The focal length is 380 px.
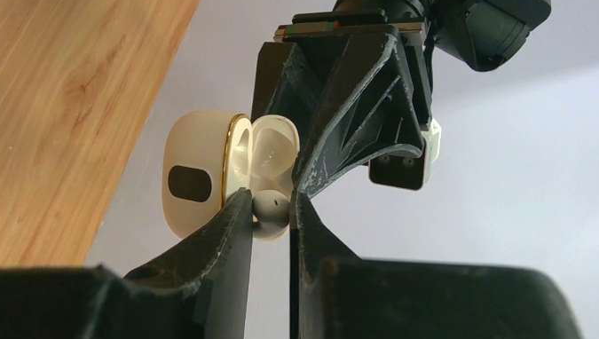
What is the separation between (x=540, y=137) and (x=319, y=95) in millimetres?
489

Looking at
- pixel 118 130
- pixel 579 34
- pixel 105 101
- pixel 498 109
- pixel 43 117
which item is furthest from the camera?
pixel 579 34

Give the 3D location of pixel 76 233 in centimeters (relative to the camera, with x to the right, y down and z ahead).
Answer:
(-27.6, 8.0, 45.8)

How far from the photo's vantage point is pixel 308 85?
0.200 metres

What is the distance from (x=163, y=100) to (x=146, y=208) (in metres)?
0.165

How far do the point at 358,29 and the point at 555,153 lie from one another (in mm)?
511

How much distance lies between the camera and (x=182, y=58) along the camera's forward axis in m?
0.583

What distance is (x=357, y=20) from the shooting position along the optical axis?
0.182 meters

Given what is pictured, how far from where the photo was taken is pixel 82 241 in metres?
0.474

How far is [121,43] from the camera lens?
436 millimetres

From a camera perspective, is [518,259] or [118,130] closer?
[118,130]

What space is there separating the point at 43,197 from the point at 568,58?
74.1cm

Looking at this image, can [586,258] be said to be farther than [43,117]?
Yes

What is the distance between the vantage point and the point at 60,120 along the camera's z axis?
14.67 inches

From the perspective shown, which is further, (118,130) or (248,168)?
(118,130)

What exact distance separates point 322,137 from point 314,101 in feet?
0.174

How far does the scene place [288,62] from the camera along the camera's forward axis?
0.186m

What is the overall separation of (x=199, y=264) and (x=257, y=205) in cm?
6.2

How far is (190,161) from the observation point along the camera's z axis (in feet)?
0.446

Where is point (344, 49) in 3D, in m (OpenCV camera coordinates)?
(0.021, -0.055, 0.174)

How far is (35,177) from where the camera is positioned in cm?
36.2

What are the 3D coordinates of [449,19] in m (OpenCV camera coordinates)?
(0.097, -0.098, 0.248)

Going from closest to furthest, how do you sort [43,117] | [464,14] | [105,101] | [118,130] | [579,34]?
[464,14] → [43,117] → [105,101] → [118,130] → [579,34]
